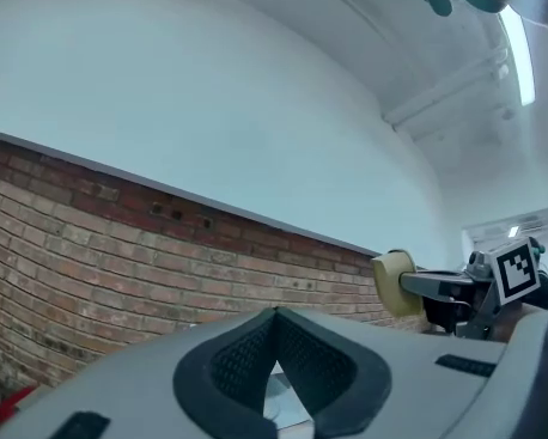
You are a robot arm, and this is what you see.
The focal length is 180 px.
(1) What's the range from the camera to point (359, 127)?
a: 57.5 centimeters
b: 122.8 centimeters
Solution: b
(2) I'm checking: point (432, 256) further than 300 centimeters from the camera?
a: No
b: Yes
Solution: a
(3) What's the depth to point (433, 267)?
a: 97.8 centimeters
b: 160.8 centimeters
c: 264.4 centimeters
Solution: b
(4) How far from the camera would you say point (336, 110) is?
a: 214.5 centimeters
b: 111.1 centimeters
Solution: b
